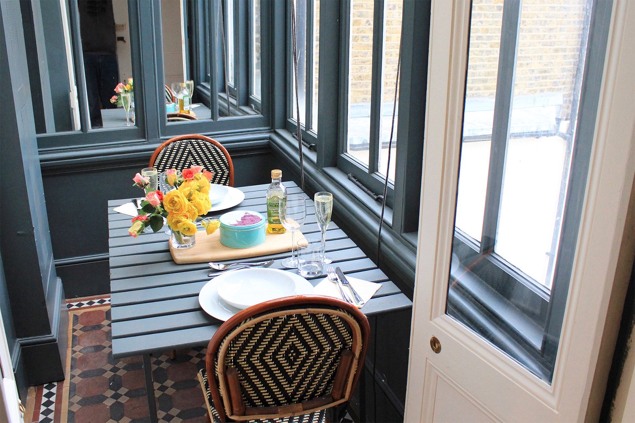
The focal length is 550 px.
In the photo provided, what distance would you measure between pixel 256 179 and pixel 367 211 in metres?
1.36

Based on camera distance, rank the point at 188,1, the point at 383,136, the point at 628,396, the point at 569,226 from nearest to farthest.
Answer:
the point at 628,396
the point at 569,226
the point at 383,136
the point at 188,1

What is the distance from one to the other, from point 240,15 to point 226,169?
1126 millimetres

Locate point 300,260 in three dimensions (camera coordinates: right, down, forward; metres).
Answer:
(-0.05, 0.16, 1.78)

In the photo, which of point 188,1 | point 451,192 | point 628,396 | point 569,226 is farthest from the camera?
point 188,1

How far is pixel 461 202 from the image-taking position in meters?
1.24

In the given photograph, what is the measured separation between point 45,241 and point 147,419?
1.01 m

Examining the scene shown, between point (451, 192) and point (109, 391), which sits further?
point (109, 391)

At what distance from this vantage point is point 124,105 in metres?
2.94

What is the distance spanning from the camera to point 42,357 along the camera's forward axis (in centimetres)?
237

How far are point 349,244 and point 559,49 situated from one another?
1.09 meters

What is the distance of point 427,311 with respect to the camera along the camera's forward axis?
1.34m

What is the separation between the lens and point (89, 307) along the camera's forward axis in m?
2.96

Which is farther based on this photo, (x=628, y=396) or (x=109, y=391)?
(x=109, y=391)

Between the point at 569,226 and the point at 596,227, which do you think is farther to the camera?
the point at 569,226

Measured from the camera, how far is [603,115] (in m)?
0.82

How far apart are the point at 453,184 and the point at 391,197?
2.81 feet

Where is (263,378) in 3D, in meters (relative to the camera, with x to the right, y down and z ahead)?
(-0.14, 0.43, 1.39)

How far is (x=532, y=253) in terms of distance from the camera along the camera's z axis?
1214 millimetres

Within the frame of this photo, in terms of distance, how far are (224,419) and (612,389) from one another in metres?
0.96

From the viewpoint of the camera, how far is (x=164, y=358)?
2.56 meters

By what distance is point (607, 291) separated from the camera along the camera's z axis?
854mm

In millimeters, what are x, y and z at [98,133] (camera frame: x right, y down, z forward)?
(-1162, -416, 2910)
